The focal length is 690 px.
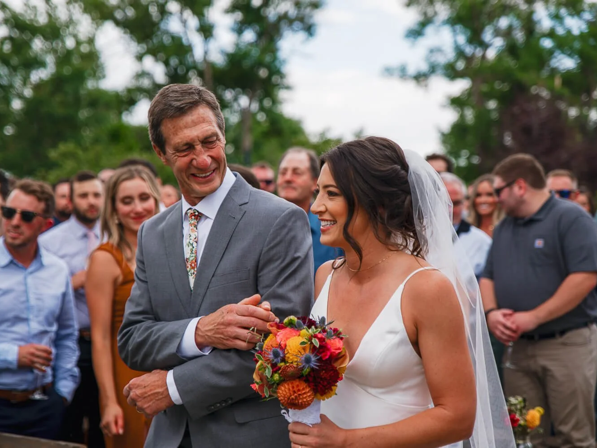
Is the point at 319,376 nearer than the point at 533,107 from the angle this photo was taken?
Yes

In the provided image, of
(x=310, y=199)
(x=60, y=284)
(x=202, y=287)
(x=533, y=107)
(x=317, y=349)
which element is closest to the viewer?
(x=317, y=349)

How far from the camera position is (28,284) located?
5.31m

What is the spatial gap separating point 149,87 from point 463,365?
2756 cm

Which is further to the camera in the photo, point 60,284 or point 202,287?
point 60,284

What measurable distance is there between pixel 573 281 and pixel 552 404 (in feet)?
3.74

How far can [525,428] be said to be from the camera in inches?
189

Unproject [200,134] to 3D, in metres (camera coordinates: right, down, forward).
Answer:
(-0.46, -0.42, 3.27)

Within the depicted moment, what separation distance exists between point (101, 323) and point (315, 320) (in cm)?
255

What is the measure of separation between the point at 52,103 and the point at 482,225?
1144 inches

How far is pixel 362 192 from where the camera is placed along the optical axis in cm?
294

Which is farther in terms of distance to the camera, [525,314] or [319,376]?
[525,314]

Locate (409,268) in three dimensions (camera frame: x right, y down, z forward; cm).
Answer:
(48, 19, 295)

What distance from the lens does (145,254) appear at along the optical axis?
3.42 m

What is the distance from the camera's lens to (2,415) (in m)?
5.08

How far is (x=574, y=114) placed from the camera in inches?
1093

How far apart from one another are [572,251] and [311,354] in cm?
416

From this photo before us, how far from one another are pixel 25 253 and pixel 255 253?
3.01m

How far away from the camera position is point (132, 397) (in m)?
3.14

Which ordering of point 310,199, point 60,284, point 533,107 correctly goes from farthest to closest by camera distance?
point 533,107 > point 310,199 > point 60,284

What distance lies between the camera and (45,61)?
33.8 meters

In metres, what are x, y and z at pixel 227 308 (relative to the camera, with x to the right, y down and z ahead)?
(-0.30, 0.36, 2.92)

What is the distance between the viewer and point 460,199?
737cm
